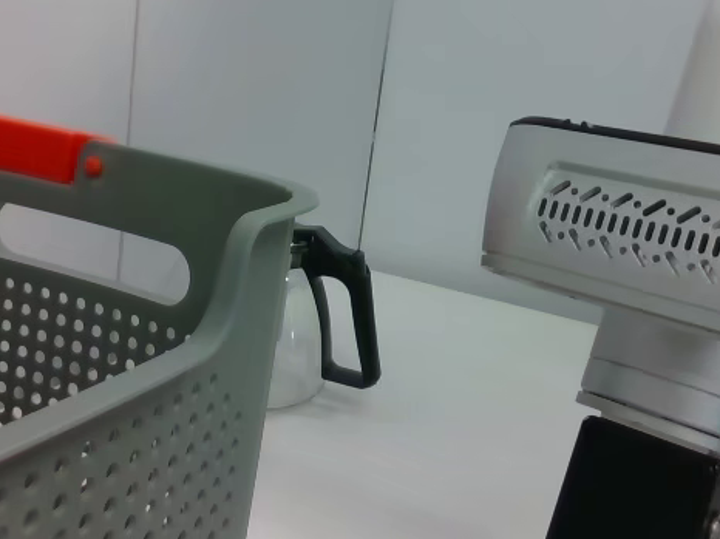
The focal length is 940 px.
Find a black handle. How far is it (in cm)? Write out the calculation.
Location: (320, 255)
Edges: (323, 228), (361, 388)
Size in the image = sqrt((361 - 323)^2 + (388 - 228)^2) = 164 px
Real size ≈ 11.2 cm
Depth = focal length * real size / size in the image = 940 * 11.2 / 164 = 64.2 cm
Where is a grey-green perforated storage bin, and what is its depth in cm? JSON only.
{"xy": [56, 425], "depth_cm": 22.1}
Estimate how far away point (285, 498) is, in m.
0.508
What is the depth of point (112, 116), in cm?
63.0
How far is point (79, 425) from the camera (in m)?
0.230
